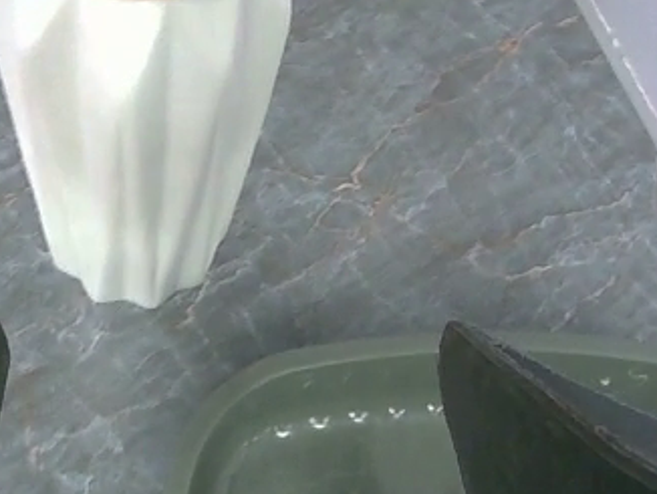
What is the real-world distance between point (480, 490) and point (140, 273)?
0.627ft

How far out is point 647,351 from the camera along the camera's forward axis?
0.328 meters

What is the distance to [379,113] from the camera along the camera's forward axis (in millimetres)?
411

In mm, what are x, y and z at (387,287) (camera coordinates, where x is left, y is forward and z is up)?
(-27, 381, -19)

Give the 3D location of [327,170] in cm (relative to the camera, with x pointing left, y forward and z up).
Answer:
(0.1, 39.4, 3.8)

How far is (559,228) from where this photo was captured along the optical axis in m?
0.414

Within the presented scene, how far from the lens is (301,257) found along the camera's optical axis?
1.231ft

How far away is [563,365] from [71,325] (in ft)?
0.676

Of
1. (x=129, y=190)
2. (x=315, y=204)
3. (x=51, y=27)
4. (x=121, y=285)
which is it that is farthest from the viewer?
(x=315, y=204)

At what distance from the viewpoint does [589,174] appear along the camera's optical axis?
1.408ft

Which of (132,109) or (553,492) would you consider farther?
(132,109)

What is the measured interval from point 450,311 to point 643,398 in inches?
3.50

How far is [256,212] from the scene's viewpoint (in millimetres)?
377

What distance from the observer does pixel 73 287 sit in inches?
13.56

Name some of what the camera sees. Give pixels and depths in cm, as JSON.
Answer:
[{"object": "tray", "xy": [196, 476], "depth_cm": 27.8}, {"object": "vase", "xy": [136, 93], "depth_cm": 17.6}]

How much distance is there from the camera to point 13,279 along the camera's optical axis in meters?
0.338

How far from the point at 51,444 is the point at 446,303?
0.629 feet

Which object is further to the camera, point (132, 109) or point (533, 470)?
point (132, 109)
